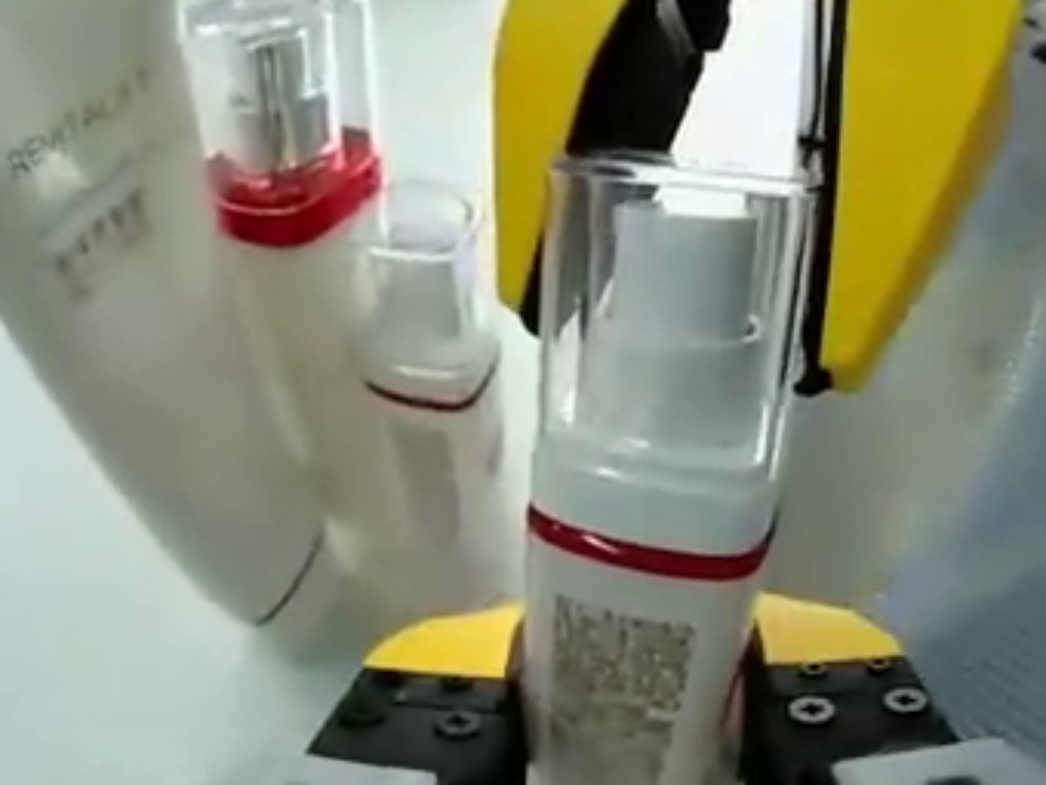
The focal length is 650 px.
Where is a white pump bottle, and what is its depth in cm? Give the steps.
Location: (632, 604)
Endpoints: (529, 499), (773, 528)
Apparent size = √((773 − 529)² + (528 − 499)²) = 246 px
Physical size ≈ 2.8 cm
Distance from the camera = focal length × physical size ÷ apparent size = 650 × 2.8 ÷ 246 = 7.4 cm
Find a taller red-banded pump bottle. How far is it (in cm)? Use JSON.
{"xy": [287, 183], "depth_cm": 11.8}
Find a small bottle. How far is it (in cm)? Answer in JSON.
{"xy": [429, 398], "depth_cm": 14.1}
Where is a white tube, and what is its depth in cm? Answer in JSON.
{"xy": [87, 247], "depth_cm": 7.4}
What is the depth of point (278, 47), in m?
0.106
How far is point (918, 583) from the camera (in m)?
0.180
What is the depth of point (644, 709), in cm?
7.6
